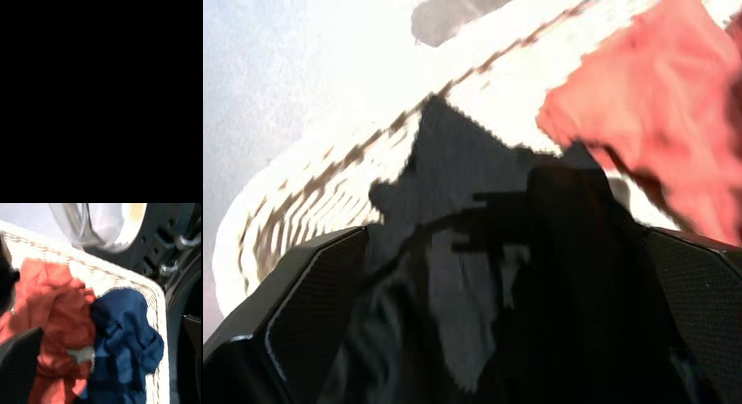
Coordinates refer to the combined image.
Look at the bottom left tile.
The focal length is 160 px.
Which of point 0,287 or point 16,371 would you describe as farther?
point 0,287

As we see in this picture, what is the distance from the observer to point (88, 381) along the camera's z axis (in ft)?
0.888

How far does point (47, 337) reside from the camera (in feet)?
0.835

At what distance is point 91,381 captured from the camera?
271 millimetres

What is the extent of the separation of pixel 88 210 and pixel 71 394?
335 mm

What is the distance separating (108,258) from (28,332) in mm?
346

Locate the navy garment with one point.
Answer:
(123, 345)

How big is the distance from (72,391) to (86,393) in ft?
0.072

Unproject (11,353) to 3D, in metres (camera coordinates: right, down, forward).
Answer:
(-0.037, 0.021, 0.070)

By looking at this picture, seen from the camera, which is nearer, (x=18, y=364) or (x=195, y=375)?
(x=18, y=364)

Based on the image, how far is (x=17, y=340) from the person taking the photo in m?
0.077

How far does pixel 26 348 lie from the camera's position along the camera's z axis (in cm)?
8.1

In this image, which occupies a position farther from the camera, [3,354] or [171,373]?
[171,373]

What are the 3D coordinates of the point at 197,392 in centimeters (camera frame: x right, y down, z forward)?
(18.1, 16.7, 29.5)

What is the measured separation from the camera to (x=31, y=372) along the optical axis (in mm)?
84

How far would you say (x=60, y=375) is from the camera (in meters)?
0.264

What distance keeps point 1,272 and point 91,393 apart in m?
0.241

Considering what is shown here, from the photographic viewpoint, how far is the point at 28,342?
0.273 ft
